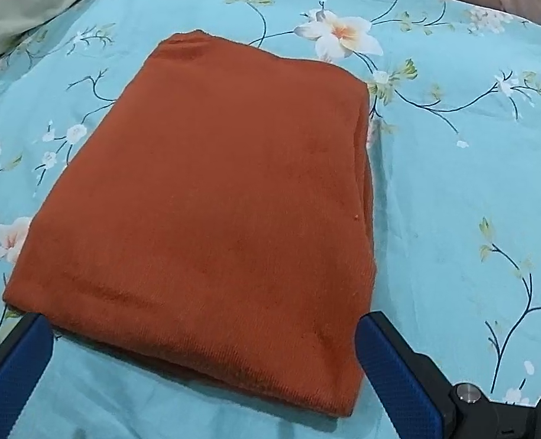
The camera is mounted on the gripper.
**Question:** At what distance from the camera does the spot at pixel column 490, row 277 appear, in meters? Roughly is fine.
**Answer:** 0.21 m.

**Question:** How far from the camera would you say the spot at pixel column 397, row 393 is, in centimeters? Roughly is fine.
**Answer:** 9 cm.

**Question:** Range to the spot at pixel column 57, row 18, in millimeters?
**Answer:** 513 mm.

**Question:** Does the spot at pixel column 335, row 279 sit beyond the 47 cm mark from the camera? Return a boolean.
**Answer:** False

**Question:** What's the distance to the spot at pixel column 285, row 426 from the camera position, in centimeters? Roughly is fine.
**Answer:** 17 cm.

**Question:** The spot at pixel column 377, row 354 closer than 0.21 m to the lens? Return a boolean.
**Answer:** True

